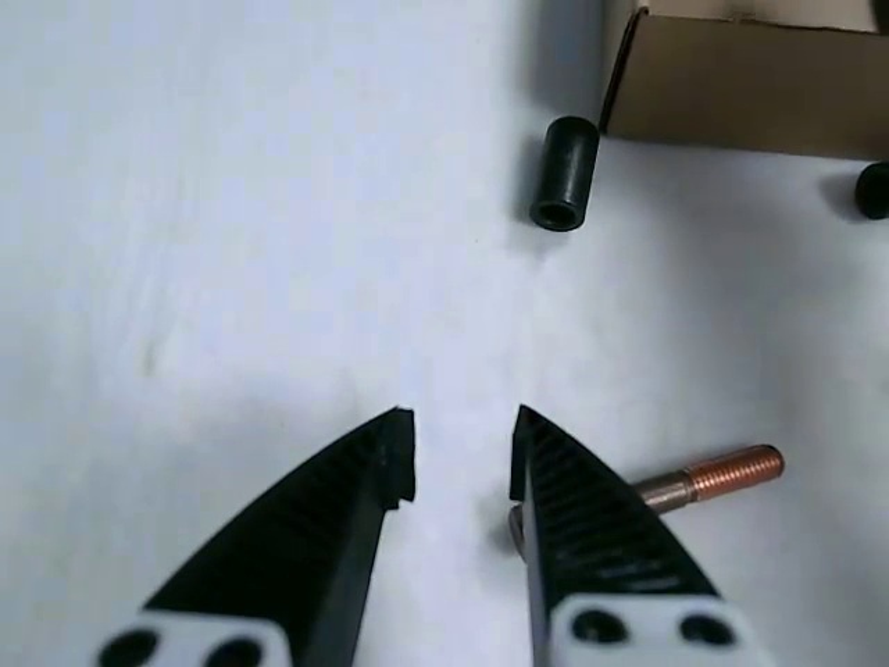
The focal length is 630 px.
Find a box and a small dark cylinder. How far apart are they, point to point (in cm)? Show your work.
Box: pixel (760, 75), depth ≈ 19.1 cm
Small dark cylinder: pixel (572, 138), depth ≈ 20.3 cm
Gap across the image ≈ 5.6 cm
Depth gap = 20.3 - 19.1 = 1.2 cm
Straight-line distance = sqrt(gap across the image^2 + depth gap^2) = sqrt(5.6^2 + 1.2^2) = 5.7 cm
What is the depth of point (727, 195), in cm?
21.2
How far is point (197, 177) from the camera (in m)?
0.222
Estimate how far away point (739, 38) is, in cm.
18.0
